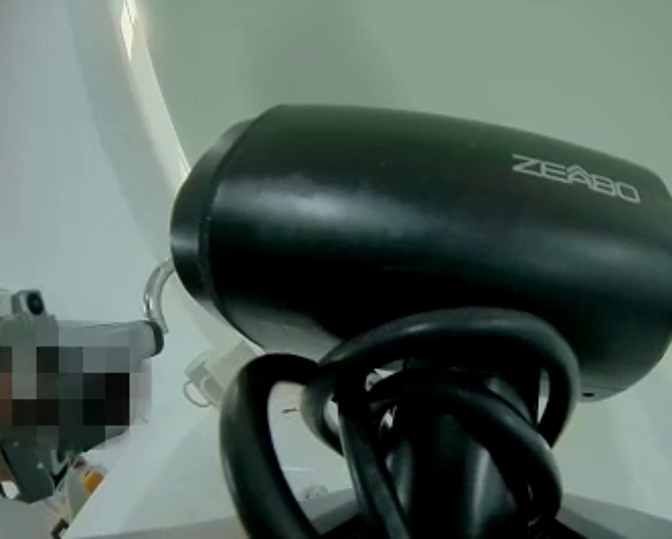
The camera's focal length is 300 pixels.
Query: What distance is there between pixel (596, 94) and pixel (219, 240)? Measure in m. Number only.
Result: 0.532
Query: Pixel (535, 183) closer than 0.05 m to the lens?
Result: no
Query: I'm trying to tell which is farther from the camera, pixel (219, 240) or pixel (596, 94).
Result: pixel (596, 94)
